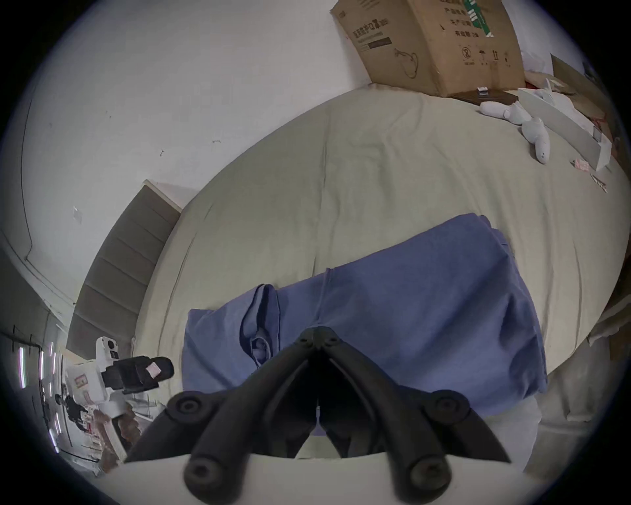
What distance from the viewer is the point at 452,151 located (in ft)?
0.711

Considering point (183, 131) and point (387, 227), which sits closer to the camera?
point (387, 227)

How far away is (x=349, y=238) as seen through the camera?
23.1cm

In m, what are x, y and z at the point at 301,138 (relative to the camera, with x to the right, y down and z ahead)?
(-0.045, -0.372, 0.538)

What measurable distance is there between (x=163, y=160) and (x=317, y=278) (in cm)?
132.6

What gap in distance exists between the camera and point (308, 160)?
0.411m

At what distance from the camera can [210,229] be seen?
19.88 inches

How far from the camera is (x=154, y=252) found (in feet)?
2.737

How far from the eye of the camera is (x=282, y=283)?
247 millimetres

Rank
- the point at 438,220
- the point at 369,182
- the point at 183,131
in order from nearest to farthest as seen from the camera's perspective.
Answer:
1. the point at 438,220
2. the point at 369,182
3. the point at 183,131

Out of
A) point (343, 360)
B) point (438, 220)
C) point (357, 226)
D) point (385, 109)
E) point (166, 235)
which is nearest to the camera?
point (343, 360)

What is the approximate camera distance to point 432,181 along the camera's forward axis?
0.210m

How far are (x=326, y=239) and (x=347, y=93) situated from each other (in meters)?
0.916

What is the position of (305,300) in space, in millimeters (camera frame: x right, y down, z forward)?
(-10, 50, 192)

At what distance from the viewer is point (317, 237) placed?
0.259m

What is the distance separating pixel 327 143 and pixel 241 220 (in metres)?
0.286

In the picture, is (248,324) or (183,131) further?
(183,131)

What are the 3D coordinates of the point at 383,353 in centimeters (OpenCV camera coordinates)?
(5.3, 7.9, 12.7)

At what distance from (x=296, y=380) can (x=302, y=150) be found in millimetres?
531

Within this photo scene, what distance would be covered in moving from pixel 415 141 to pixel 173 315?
2.176ft

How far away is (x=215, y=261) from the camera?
37.9 cm

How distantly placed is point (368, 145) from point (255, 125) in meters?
0.830

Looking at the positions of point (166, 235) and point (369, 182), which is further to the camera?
point (166, 235)
